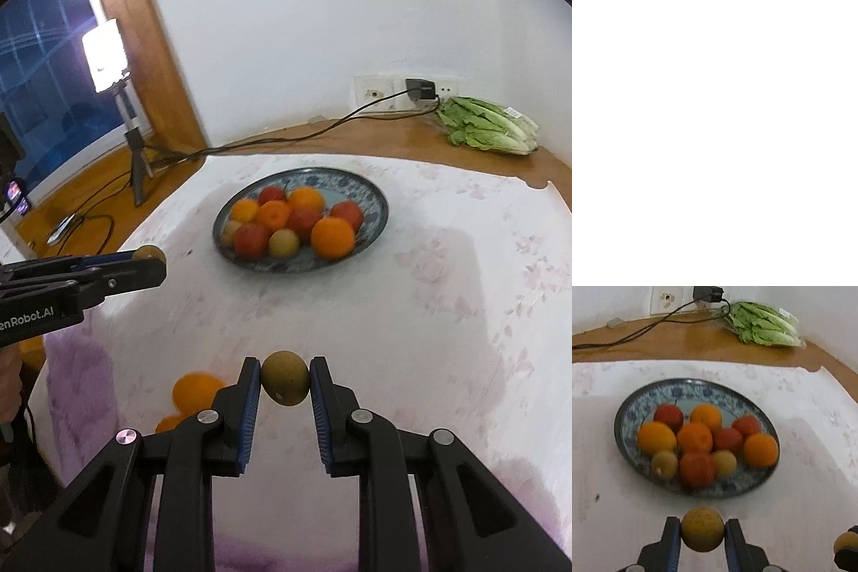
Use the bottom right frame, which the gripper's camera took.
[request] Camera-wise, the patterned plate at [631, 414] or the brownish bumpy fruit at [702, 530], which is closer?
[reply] the brownish bumpy fruit
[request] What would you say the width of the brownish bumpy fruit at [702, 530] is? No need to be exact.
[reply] 2 cm
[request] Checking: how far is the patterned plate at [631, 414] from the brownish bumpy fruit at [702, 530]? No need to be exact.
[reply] 18 cm
